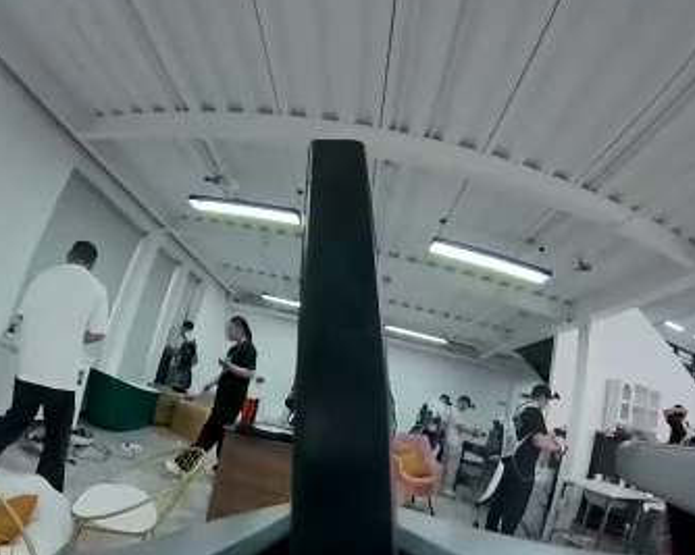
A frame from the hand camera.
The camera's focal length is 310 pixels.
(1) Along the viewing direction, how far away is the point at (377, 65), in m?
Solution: 1.745 metres or so.
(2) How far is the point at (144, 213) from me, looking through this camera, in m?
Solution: About 3.725 metres from the camera.
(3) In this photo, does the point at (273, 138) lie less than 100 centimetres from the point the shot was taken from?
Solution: no
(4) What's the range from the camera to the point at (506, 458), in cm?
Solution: That's 229.2 centimetres.
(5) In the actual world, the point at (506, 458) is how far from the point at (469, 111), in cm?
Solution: Just about 267.4 centimetres.
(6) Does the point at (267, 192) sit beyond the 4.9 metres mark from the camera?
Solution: no
